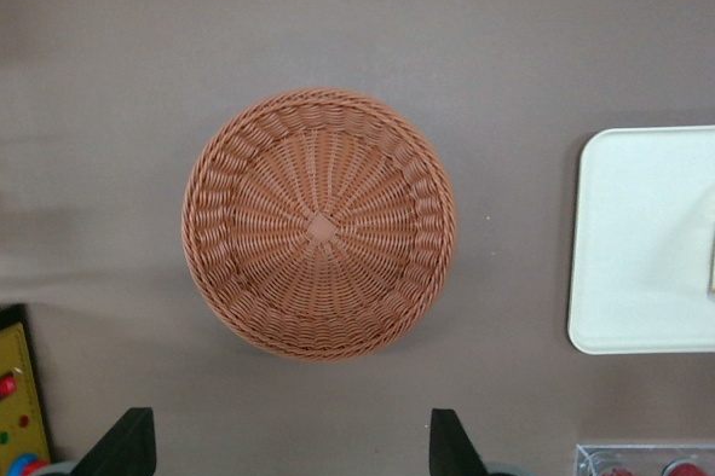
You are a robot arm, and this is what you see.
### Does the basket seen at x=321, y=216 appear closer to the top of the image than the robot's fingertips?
yes

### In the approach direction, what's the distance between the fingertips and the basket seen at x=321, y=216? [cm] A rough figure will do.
39 centimetres

